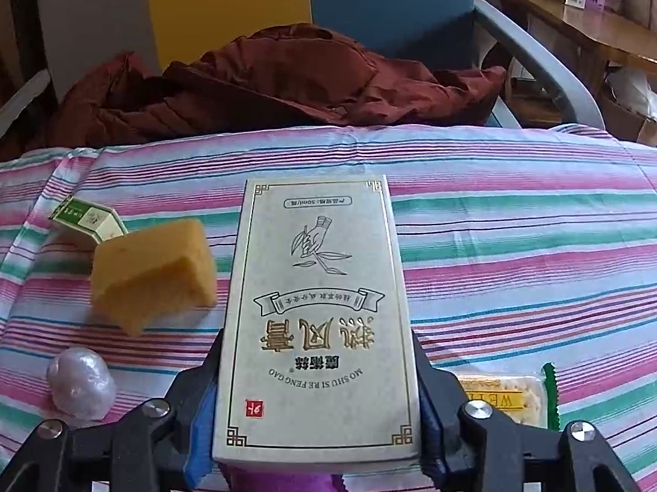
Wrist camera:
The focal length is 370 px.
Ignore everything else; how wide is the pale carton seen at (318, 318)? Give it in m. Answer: Approximately 0.051 meters.
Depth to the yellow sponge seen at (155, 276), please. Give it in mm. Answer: Approximately 205 millimeters.
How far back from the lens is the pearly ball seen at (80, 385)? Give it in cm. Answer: Approximately 17.5 centimeters.
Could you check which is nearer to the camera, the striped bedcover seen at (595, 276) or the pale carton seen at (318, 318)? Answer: The pale carton.
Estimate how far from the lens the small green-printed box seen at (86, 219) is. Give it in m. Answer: Approximately 0.264 meters.
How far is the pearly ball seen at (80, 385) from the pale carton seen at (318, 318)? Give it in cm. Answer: Approximately 17.2 centimeters.
